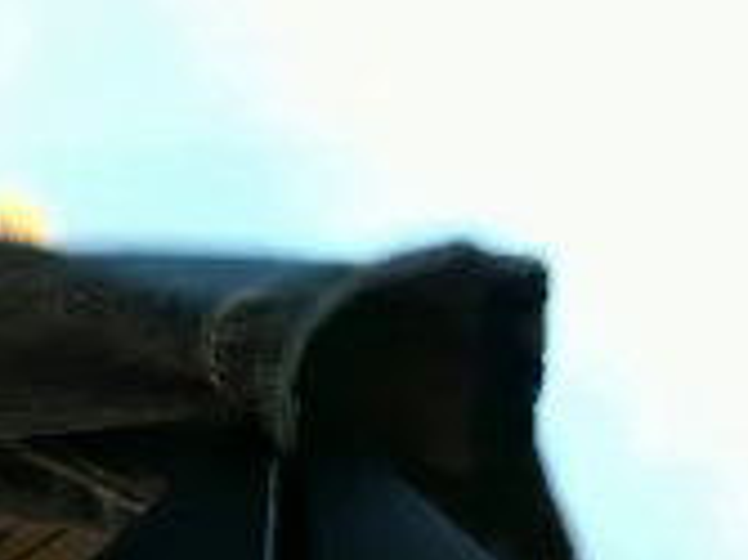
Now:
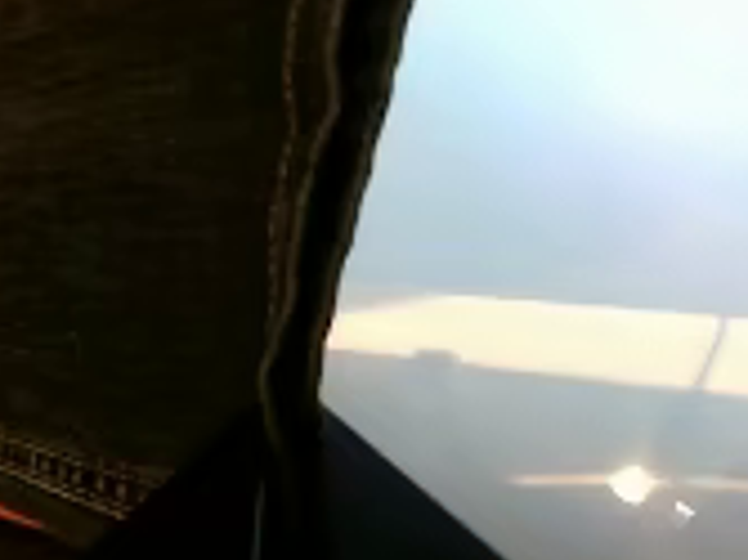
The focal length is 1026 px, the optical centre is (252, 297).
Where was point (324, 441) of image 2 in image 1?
on the gripper
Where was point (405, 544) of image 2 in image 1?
on the gripper
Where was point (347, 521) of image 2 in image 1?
on the gripper
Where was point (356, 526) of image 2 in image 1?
on the gripper
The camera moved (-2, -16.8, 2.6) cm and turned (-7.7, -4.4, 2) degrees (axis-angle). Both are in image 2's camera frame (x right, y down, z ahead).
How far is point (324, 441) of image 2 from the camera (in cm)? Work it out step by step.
Same point in image 1: it moves with the camera, so can't triangulate
Estimated depth ≈ 14.9 cm
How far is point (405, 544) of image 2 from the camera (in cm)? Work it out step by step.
Same point in image 1: it moves with the camera, so can't triangulate
Estimated depth ≈ 11.6 cm
